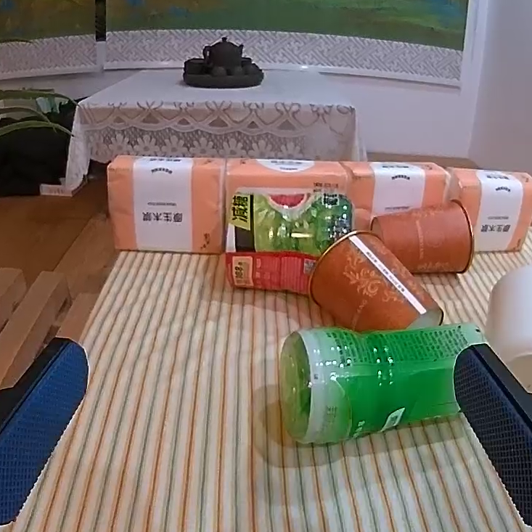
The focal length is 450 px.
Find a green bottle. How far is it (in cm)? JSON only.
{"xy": [348, 385], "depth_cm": 20.6}
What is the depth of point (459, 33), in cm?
162.8
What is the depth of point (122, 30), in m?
1.592
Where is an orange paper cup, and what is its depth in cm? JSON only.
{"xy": [432, 237], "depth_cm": 37.8}
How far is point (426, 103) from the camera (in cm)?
174.9
